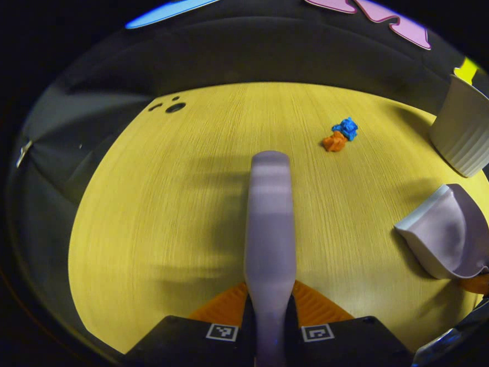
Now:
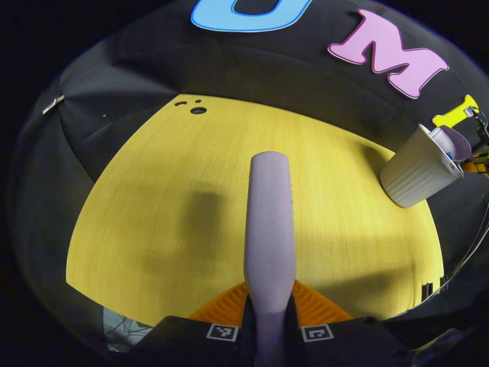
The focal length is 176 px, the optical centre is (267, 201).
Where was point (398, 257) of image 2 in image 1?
hidden
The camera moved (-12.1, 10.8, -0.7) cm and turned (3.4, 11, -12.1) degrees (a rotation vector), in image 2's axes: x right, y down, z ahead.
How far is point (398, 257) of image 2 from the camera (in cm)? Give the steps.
In image 1: hidden, so can't triangulate
Depth by eye ≈ 35.5 cm
